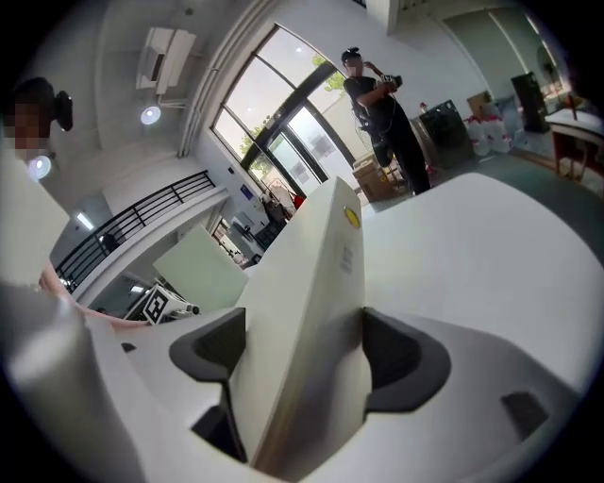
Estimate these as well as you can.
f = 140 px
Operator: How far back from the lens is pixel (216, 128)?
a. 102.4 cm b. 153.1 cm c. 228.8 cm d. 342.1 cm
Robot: d. 342.1 cm
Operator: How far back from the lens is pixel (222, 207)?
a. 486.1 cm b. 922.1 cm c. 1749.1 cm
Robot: a. 486.1 cm
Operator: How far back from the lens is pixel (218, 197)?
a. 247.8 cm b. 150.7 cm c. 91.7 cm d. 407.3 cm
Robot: d. 407.3 cm
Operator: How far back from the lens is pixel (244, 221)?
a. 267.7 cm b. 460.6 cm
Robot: b. 460.6 cm
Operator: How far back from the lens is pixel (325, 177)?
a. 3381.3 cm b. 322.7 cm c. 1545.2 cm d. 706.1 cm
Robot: b. 322.7 cm
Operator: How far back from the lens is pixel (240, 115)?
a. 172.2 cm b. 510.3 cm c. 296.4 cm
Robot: c. 296.4 cm
